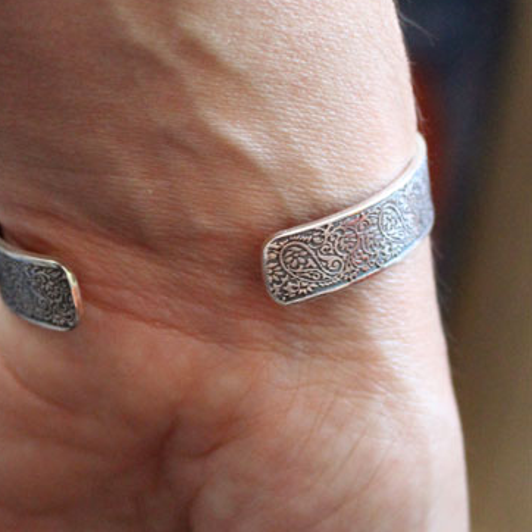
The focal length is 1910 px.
Question: How far away from the viewer does the silver bracelet at pixel (281, 254) sit in inches? Round it.
Answer: 10in

Question: So is pixel (30, 150) further from the camera than 20in, would you say?
Answer: No

Question: From where this photo was taken, how far away is pixel (213, 116) in inches? Round it.
Answer: 10in

Question: From pixel (30, 150), how far is pixel (213, 116) in inches? Round it.
Answer: 1in

Question: Find the distance between pixel (366, 504) and the camera. I need it in inches. Round it.
Answer: 11in

